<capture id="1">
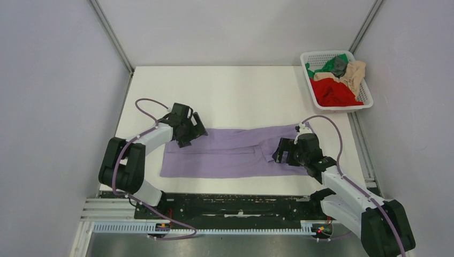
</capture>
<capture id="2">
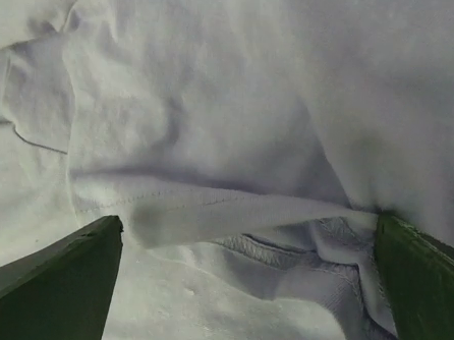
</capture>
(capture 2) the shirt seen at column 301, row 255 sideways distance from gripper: Right by 0.02 meters
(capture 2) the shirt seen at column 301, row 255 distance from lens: 0.16 meters
